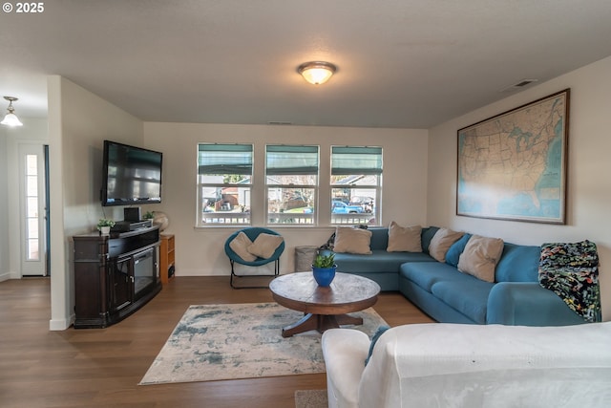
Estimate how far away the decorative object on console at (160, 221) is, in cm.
472.7
